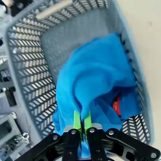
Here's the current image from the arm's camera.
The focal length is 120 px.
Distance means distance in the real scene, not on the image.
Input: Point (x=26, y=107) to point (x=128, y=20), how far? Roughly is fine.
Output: 29 centimeters
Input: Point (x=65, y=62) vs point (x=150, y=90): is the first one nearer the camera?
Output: nope
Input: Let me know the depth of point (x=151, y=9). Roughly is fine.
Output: 22 centimeters
